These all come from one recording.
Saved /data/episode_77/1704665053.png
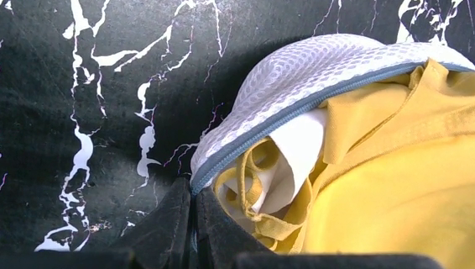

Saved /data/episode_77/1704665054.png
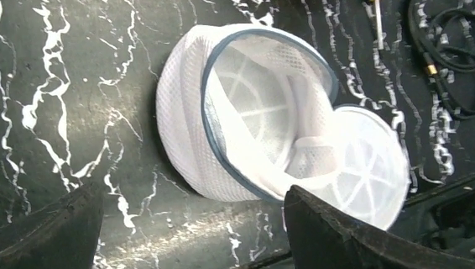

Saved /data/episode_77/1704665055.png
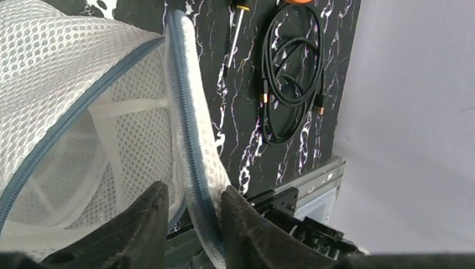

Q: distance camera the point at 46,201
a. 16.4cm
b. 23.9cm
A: b. 23.9cm
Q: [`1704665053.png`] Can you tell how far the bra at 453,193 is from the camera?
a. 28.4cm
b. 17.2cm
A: b. 17.2cm
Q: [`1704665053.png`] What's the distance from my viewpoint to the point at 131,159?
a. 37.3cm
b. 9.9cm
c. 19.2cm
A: c. 19.2cm
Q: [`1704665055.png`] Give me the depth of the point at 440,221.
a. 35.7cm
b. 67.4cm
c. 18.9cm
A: b. 67.4cm
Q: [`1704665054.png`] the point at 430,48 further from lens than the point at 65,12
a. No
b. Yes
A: b. Yes
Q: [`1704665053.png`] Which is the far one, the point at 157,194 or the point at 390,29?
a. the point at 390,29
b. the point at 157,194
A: a. the point at 390,29
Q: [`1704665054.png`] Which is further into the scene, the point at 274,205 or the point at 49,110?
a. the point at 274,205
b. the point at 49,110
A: a. the point at 274,205
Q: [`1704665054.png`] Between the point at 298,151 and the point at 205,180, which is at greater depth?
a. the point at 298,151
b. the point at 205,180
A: a. the point at 298,151
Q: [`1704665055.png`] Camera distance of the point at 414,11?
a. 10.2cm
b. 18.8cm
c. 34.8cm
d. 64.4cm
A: d. 64.4cm
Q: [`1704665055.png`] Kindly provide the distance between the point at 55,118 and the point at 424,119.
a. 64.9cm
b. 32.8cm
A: a. 64.9cm
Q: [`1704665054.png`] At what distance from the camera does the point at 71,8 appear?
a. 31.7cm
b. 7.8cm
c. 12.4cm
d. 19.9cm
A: a. 31.7cm
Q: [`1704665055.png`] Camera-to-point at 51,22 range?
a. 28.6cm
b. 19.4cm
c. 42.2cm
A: b. 19.4cm
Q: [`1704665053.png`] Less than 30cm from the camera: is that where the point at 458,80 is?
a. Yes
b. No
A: a. Yes
